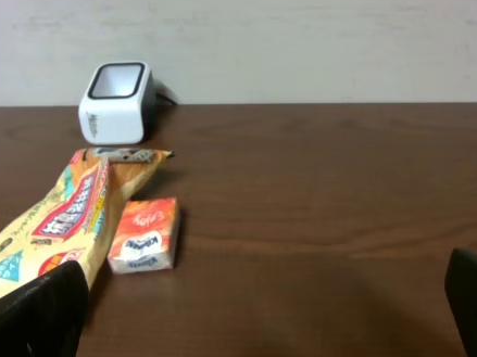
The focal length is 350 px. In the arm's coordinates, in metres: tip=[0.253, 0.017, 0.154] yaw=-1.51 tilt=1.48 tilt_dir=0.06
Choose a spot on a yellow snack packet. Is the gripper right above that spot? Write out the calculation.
Yellow snack packet: pixel (44, 232)
Where the gripper would land: below the image
Offset right in the image: about -0.191 m
Offset up in the image: about 0.166 m
Image right, in the arm's axes = (cos(yaw), sin(yaw)) = (cos(-1.51), sin(-1.51)) = (0.061, -0.998)
Image up, in the arm's axes = (-sin(yaw), cos(yaw)) = (0.998, 0.061)
Move = offset right * image right + offset up * image up = -0.191 * (0.061, -0.998) + 0.166 * (0.998, 0.061) = (0.154, 0.201) m
New position = tip + move = (0.253, 0.017) + (0.154, 0.201) = (0.407, 0.218) m
Length of the move = sqrt(0.154^2 + 0.201^2) = 0.253 m
Lined up (within 0.02 m)? 0.253 >= 0.02, so no
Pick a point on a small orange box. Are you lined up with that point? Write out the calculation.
Small orange box: pixel (146, 236)
Where the gripper would land: below the image
Offset right in the image: about -0.101 m
Offset up in the image: about 0.163 m
Image right, in the arm's axes = (cos(yaw), sin(yaw)) = (cos(-1.51), sin(-1.51)) = (0.061, -0.998)
Image up, in the arm's axes = (-sin(yaw), cos(yaw)) = (0.998, 0.061)
Move = offset right * image right + offset up * image up = -0.101 * (0.061, -0.998) + 0.163 * (0.998, 0.061) = (0.157, 0.111) m
New position = tip + move = (0.253, 0.017) + (0.157, 0.111) = (0.410, 0.128) m
Length of the move = sqrt(0.157^2 + 0.111^2) = 0.192 m
Lined up (within 0.02 m)? 0.192 >= 0.02, so no
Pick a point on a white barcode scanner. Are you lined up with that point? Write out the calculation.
White barcode scanner: pixel (114, 101)
Where the gripper would land: below the image
Offset right in the image: about -0.201 m
Offset up in the image: about 0.388 m
Image right, in the arm's axes = (cos(yaw), sin(yaw)) = (cos(-1.51), sin(-1.51)) = (0.061, -0.998)
Image up, in the arm's axes = (-sin(yaw), cos(yaw)) = (0.998, 0.061)
Move = offset right * image right + offset up * image up = -0.201 * (0.061, -0.998) + 0.388 * (0.998, 0.061) = (0.375, 0.224) m
New position = tip + move = (0.253, 0.017) + (0.375, 0.224) = (0.628, 0.241) m
Length of the move = sqrt(0.375^2 + 0.224^2) = 0.437 m
Lined up (within 0.02 m)? 0.437 >= 0.02, so no
